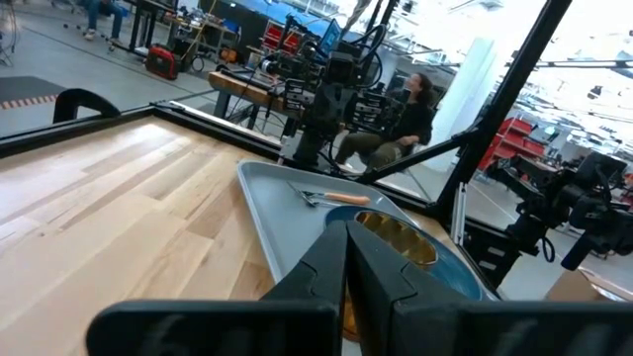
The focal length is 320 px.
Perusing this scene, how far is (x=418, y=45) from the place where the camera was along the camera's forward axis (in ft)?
16.926

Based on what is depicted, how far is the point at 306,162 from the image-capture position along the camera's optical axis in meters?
0.763

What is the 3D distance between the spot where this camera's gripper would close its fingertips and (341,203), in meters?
0.553

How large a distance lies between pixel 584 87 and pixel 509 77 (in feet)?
17.107

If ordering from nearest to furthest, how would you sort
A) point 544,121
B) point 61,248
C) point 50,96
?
point 61,248, point 50,96, point 544,121

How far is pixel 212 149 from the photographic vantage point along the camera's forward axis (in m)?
0.679

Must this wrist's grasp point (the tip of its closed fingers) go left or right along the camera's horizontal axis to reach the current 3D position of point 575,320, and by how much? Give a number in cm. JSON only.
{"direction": "right", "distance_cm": 1.9}

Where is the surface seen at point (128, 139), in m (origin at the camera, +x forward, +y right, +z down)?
(0.568, -0.340, -0.073)

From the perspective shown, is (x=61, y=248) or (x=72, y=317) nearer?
(x=72, y=317)

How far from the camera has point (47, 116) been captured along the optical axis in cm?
249.5

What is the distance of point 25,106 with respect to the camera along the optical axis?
98.35 inches

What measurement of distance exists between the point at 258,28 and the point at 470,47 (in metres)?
3.259

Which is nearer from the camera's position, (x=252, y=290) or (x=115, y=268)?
(x=115, y=268)

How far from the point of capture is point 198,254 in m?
0.369

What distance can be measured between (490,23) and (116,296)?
579.9 cm

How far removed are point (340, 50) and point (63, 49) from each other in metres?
5.160

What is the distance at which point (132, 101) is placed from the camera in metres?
3.421

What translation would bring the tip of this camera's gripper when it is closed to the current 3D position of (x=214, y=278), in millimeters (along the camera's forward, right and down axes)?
(235, -123, 86)

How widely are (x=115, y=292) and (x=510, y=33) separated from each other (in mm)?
5745

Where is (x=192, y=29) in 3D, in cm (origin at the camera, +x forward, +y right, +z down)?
(479.4, -190.4, -229.0)

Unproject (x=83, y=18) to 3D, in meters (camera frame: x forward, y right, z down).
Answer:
(5.430, -4.030, -2.790)

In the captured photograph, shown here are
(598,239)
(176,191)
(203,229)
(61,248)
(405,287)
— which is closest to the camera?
(405,287)

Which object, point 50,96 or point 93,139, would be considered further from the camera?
point 50,96

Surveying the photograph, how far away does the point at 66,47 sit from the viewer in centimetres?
434.9

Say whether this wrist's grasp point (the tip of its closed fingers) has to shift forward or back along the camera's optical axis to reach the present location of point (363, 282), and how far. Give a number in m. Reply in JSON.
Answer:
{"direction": "back", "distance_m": 0.029}

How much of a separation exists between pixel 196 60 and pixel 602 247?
19.383ft

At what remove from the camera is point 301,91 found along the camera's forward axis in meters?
0.601
